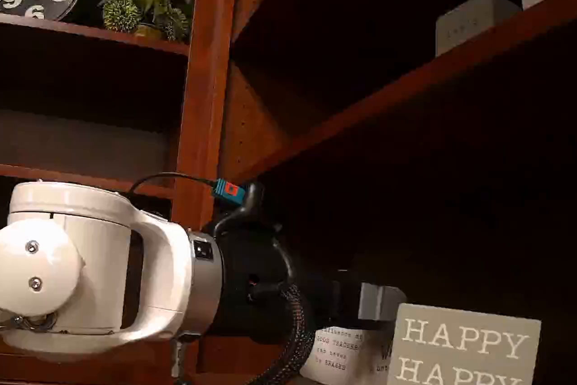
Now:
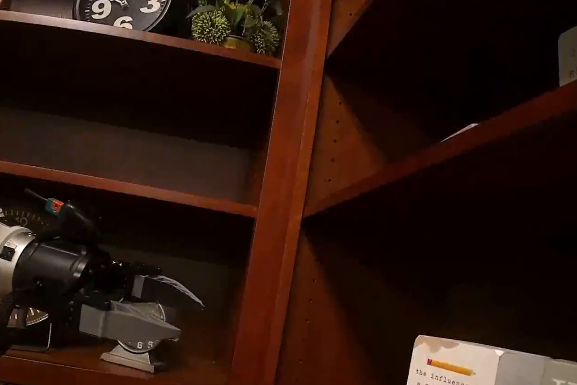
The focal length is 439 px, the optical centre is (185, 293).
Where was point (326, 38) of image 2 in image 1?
[231, 24]
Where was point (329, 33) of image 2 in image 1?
[233, 20]
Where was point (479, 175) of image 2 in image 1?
[357, 151]
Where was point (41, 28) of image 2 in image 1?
out of view
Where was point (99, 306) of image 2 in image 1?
moved
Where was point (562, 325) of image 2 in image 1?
[451, 282]
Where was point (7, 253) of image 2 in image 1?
moved
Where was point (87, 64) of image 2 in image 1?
[0, 53]
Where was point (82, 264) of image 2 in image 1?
moved
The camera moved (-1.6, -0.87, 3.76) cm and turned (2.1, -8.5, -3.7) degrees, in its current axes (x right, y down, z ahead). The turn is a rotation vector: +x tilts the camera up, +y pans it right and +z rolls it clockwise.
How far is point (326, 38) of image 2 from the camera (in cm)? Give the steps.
Same point in image 1: (231, 24)
Lens distortion: too large to triangulate
Depth by eye ≈ 65.9 cm
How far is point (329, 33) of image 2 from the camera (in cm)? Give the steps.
Same point in image 1: (233, 20)
Lens distortion: too large to triangulate
Depth by eye ≈ 66.4 cm
